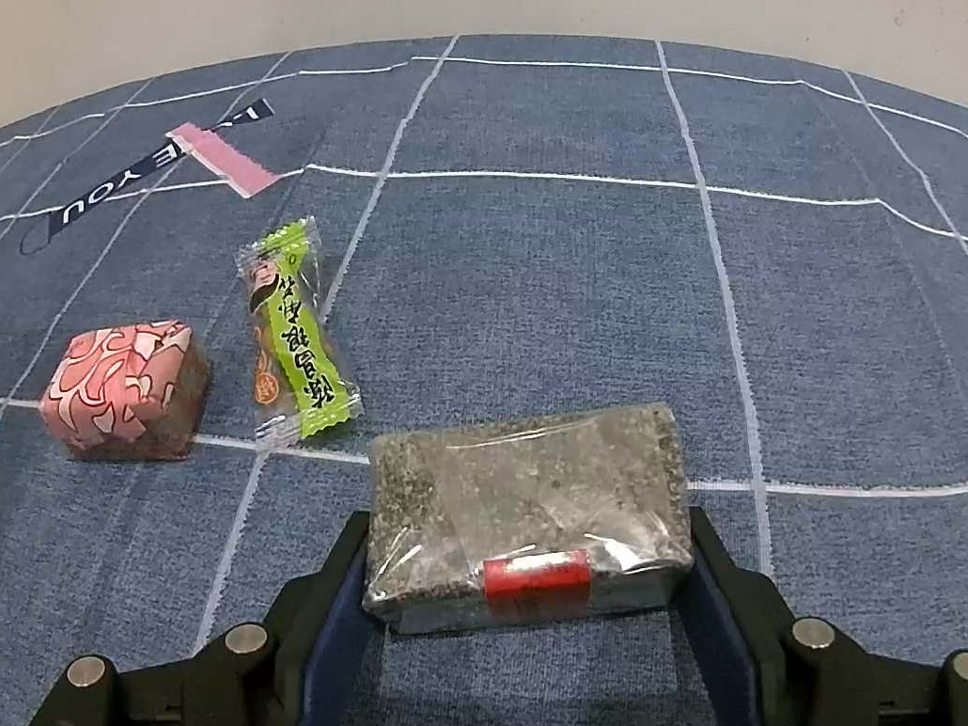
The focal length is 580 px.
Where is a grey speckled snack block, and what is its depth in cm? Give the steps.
Pixel: (554, 515)
Opposite edges: (370, 538), (685, 502)
Apparent size = √((685 - 370)² + (538 - 502)²) = 317 px
Real size ≈ 5.7 cm
Distance from the camera = focal length × real size / apparent size = 580 × 5.7 / 317 = 10.4 cm
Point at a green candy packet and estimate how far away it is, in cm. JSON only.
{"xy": [303, 387], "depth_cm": 14.3}
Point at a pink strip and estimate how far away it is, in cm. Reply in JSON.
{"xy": [245, 176], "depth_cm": 22.6}
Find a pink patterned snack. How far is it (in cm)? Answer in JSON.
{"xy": [126, 392], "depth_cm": 12.4}
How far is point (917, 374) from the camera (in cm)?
14.9
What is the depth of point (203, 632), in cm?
10.9
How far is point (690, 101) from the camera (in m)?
0.255
